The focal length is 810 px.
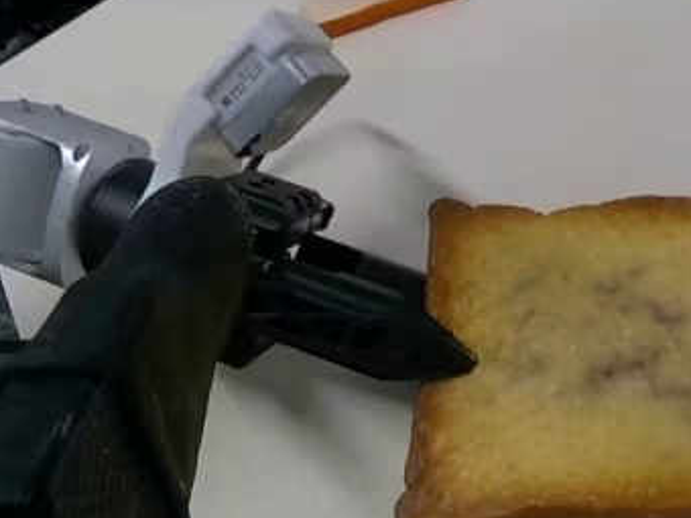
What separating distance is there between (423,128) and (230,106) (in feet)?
0.458

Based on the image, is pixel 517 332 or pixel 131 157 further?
pixel 131 157

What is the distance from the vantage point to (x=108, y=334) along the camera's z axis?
7.4 centimetres

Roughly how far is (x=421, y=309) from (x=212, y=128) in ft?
0.297

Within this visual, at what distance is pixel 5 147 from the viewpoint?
29.2 centimetres

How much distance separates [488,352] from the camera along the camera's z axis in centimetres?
25.5

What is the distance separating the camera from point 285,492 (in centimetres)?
27.7

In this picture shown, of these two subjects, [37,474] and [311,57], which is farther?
[311,57]

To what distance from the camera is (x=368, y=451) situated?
0.274 metres

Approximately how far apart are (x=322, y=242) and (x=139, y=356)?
8.59 inches

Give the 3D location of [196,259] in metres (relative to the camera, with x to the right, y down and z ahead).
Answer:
(-0.016, 0.000, 0.091)

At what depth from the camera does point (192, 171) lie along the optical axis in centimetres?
26.7

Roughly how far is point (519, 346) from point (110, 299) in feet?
0.623

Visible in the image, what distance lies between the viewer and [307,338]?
0.271 meters

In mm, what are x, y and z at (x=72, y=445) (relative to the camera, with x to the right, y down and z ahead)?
(-21, 14, 66)

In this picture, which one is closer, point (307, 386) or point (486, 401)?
point (486, 401)

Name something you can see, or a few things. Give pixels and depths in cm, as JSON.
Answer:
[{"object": "slice", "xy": [622, 368], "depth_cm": 23.2}]

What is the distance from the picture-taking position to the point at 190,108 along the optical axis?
26.4 cm
